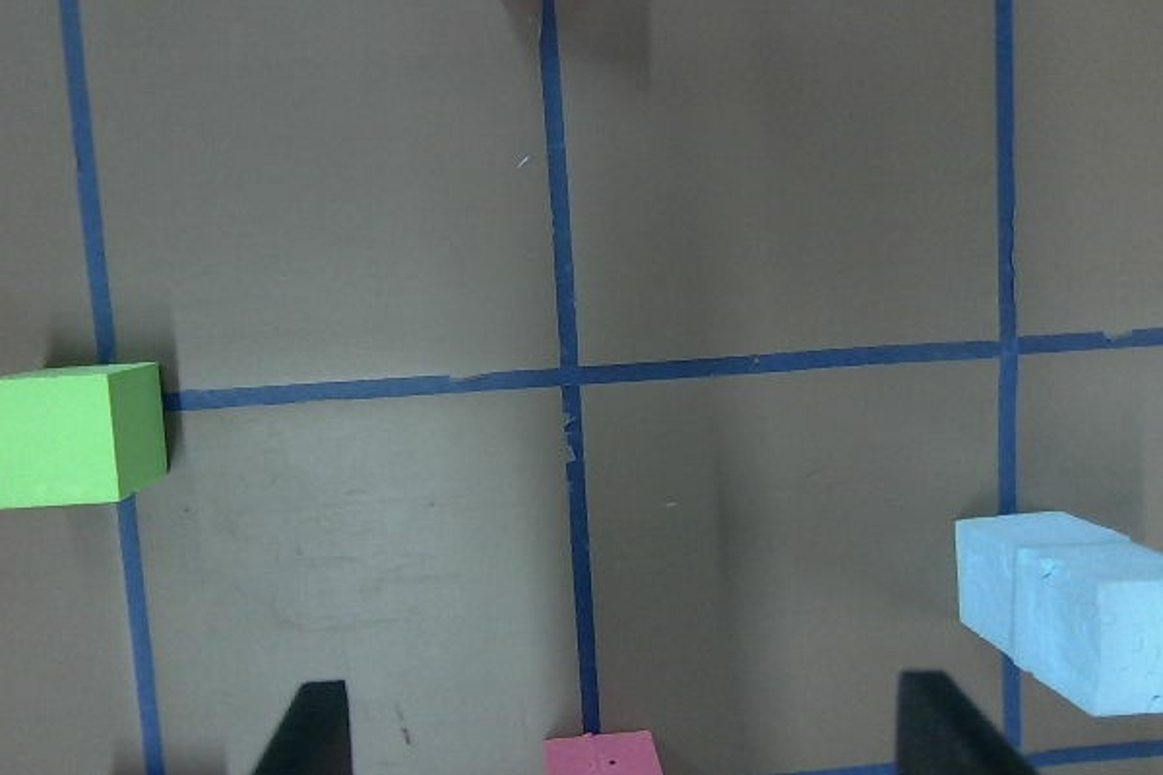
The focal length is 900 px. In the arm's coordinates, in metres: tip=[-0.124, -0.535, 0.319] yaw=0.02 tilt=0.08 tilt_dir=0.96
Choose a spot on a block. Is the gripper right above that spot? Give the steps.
Block: at (70, 436)
Where the gripper would land: (548, 451)
Error right in the image ≈ -0.222 m
Error up in the image ≈ 0.020 m
Image right, in the arm's axes = (cos(yaw), sin(yaw)) = (cos(0.02), sin(0.02)) = (1.000, 0.020)
Image up, in the arm's axes = (-sin(yaw), cos(yaw)) = (-0.020, 1.000)
Move = error right * image right + error up * image up = -0.222 * (1.000, 0.020) + 0.020 * (-0.020, 1.000) = (-0.222, 0.016) m
Target = tip + move = (-0.124, -0.535) + (-0.222, 0.016) = (-0.346, -0.519) m
Distance to move = sqrt((-0.222)^2 + 0.016^2) = 0.223 m
Lined up (within 0.02 m)? 0.223 >= 0.02, so no
